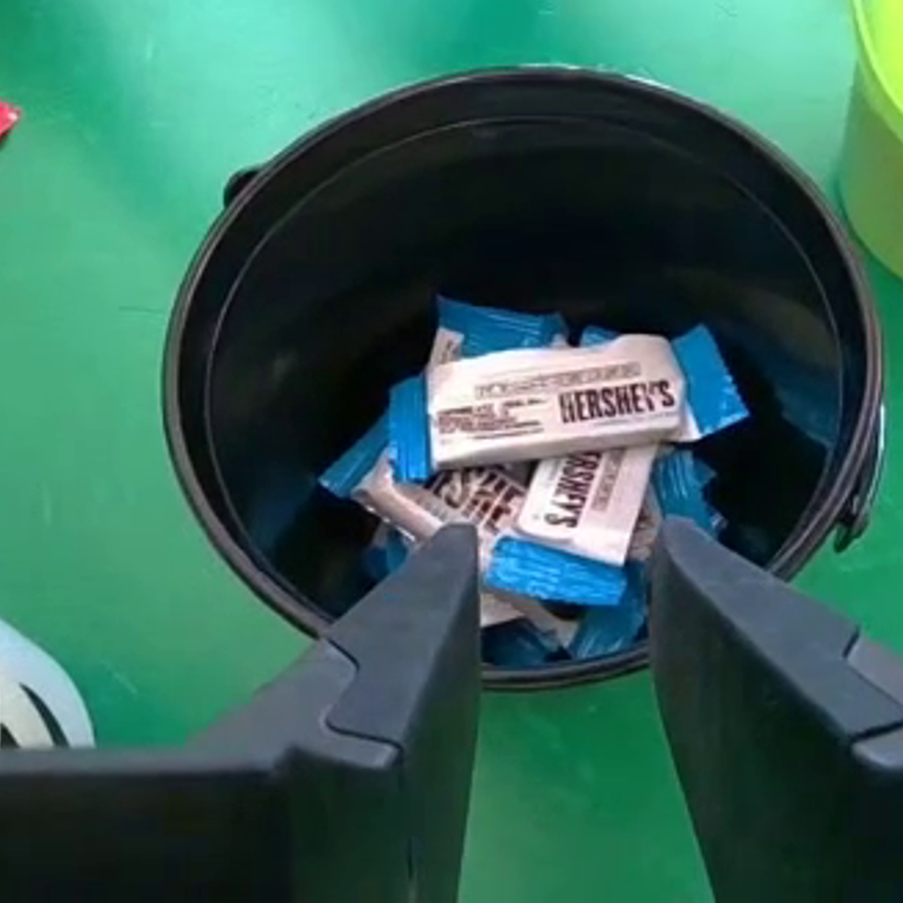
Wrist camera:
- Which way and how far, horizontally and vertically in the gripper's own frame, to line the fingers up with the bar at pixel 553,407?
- 0.6 cm right, then 2.7 cm down
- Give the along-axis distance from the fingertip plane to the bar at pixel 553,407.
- Roughly 12.9 cm
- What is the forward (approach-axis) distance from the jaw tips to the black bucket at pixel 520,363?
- Roughly 13.7 cm
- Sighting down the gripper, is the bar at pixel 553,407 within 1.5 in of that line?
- Yes
